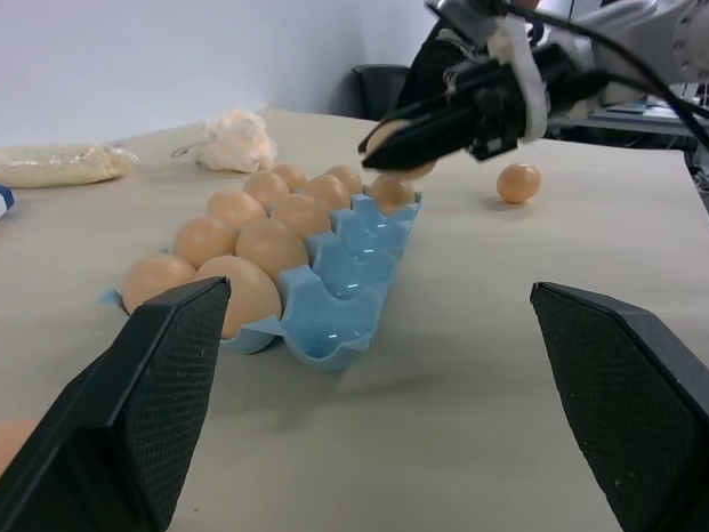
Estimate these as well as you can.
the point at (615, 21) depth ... 0.273 m
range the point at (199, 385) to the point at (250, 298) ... 0.151 m
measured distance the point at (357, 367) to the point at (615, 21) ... 0.260 m
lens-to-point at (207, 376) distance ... 0.088 m
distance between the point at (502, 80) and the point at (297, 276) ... 0.167 m
